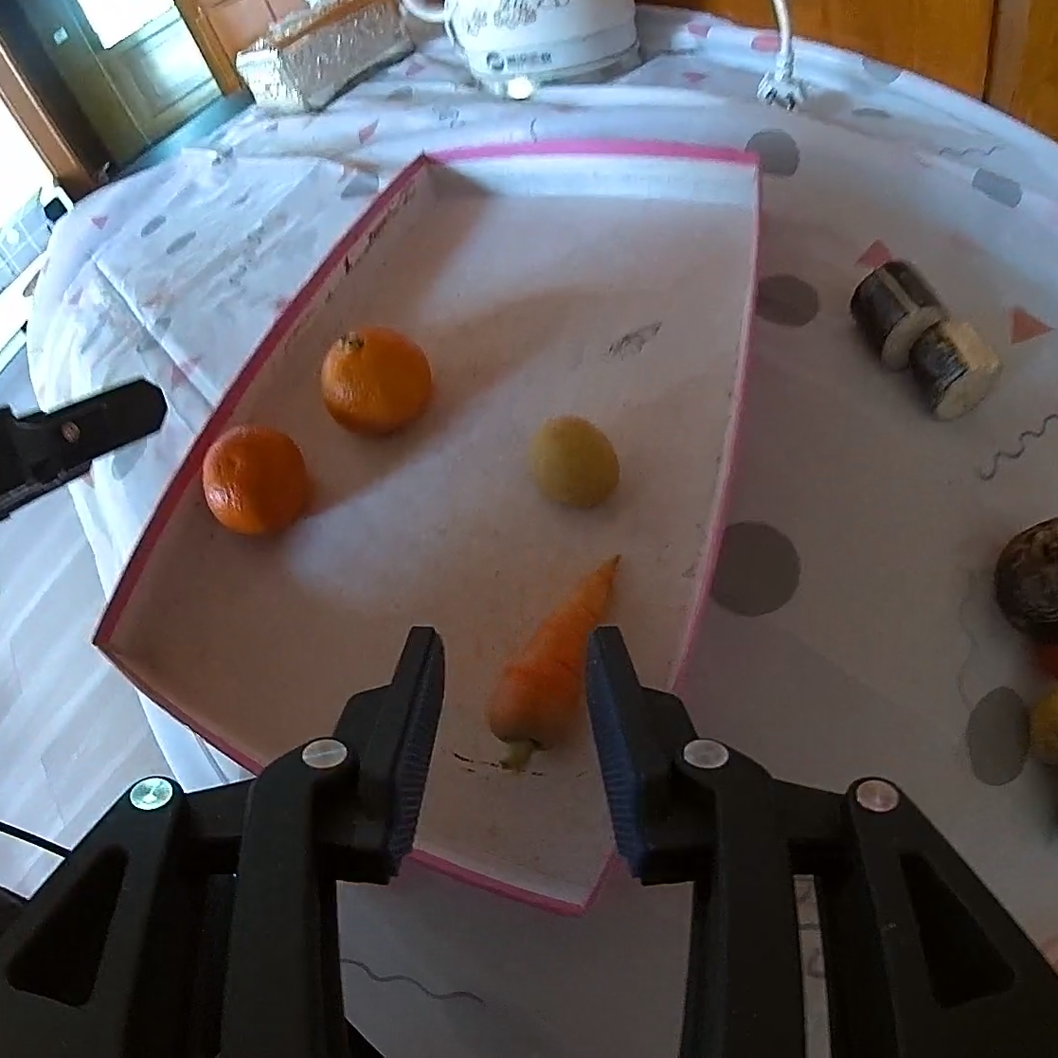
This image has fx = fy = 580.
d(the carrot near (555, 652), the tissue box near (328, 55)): 646mm
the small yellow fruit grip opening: 28mm
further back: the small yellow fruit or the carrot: the small yellow fruit
